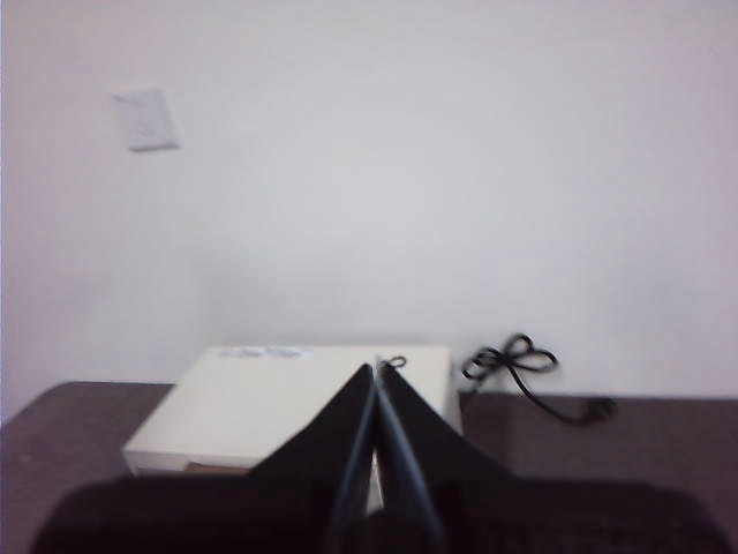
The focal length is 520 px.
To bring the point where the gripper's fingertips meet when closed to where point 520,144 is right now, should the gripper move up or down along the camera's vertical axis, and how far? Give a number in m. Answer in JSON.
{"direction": "up", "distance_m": 0.209}

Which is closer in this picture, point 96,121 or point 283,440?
point 283,440

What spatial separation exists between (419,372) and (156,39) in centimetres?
61.4

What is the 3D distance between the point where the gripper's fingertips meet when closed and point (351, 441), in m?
0.045

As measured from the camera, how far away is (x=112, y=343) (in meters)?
1.053

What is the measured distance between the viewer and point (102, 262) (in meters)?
0.968

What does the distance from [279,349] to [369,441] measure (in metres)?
0.647

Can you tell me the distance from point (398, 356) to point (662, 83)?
48.6 cm

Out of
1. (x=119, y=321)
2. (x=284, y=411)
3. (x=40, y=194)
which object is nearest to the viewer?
(x=284, y=411)

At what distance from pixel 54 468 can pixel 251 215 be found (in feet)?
1.782

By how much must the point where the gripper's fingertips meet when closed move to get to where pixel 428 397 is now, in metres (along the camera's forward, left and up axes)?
(0.467, -0.058, -0.116)

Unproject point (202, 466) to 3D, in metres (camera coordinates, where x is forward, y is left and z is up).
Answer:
(0.574, 0.193, -0.211)

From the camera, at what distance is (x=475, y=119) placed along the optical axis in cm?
72.9

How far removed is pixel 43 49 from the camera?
0.809m

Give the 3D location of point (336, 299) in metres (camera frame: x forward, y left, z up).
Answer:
(0.905, 0.073, -0.043)

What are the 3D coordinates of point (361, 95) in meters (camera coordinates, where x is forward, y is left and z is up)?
(0.746, 0.024, 0.258)

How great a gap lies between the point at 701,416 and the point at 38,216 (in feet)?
3.843

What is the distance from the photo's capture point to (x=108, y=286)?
990 millimetres

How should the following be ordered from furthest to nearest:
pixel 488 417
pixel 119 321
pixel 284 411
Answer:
pixel 119 321
pixel 488 417
pixel 284 411

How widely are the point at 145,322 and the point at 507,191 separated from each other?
2.368 feet

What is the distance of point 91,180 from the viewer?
2.939 ft

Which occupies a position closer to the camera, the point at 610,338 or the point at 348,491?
the point at 348,491

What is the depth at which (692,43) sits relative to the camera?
0.638m

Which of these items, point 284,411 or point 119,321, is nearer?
point 284,411

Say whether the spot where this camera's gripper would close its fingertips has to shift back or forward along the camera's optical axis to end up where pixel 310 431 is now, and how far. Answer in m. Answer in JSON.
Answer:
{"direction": "back", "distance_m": 0.041}

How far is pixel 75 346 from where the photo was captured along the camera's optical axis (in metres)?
1.077

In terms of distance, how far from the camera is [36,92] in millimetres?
843
